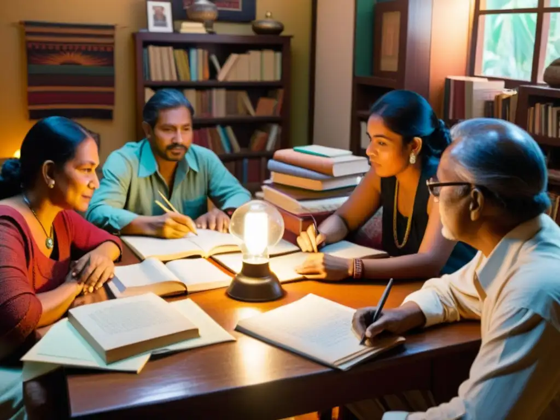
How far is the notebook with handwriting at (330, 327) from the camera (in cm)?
138.2
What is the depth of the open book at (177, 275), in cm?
170.0
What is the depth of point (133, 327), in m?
1.337
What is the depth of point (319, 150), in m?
2.287
